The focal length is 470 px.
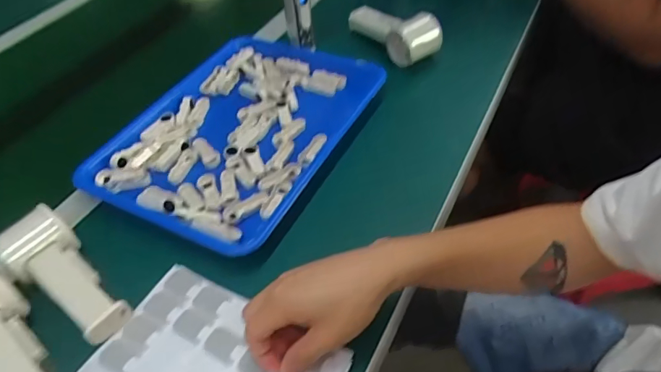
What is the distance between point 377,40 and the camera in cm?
68.2

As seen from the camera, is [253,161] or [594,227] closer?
[594,227]

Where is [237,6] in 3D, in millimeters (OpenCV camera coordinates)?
(-255, -494, 1298)

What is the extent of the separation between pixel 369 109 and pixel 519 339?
13.53 inches

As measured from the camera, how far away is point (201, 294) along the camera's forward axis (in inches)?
17.25

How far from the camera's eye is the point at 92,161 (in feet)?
1.769

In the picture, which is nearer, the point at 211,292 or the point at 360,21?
the point at 211,292

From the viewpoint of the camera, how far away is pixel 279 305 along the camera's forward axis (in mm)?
357

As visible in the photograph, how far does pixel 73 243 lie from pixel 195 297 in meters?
0.133

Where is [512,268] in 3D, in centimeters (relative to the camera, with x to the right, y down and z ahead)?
(15.2, 6.9, 39.4)

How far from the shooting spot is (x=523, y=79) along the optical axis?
91.2cm

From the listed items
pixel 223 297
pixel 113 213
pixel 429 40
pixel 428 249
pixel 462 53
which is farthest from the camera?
pixel 462 53

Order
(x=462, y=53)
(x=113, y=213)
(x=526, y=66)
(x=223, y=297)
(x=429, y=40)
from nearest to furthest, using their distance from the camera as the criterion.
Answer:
(x=223, y=297) < (x=113, y=213) < (x=429, y=40) < (x=462, y=53) < (x=526, y=66)

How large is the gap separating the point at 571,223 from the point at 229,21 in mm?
1182

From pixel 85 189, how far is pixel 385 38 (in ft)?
1.437

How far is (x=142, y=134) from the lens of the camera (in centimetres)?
56.7

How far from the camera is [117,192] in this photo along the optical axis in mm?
532

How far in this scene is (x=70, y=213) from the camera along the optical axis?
0.512 metres

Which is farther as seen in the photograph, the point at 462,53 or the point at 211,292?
the point at 462,53

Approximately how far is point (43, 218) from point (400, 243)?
0.335 meters

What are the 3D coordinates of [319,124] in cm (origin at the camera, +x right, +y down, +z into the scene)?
(-1.4, -7.7, 58.8)

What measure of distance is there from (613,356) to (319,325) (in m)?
0.365

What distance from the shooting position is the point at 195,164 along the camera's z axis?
547 millimetres
